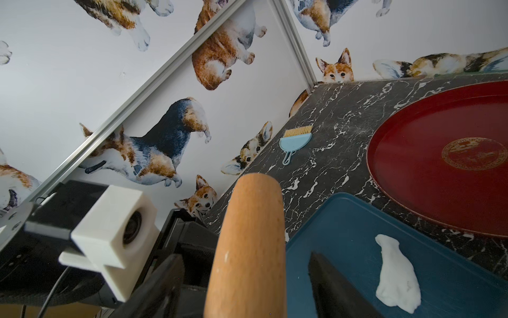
In the photo, does the dough at pixel x=395, y=275 appear to the left of the hand?
No
Moving forward 53 mm along where it's aimed, does the hand stay short of the dough at pixel x=395, y=275?
Yes
